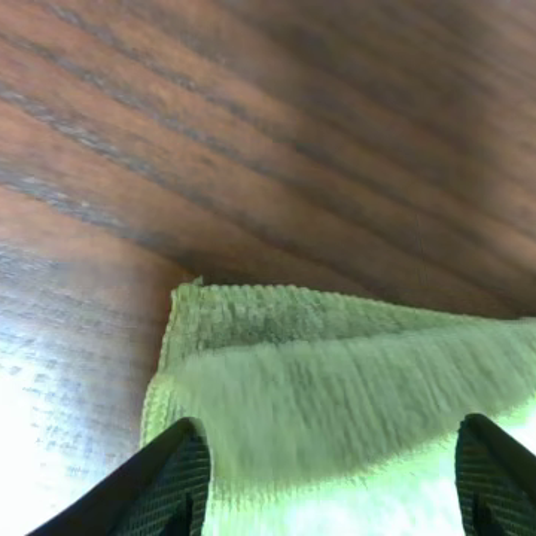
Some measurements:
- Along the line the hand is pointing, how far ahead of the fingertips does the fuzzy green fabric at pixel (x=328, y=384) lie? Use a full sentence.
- The forward offset of the fuzzy green fabric at pixel (x=328, y=384) from the gripper's fingertips along the tool axis is 0.03 metres.
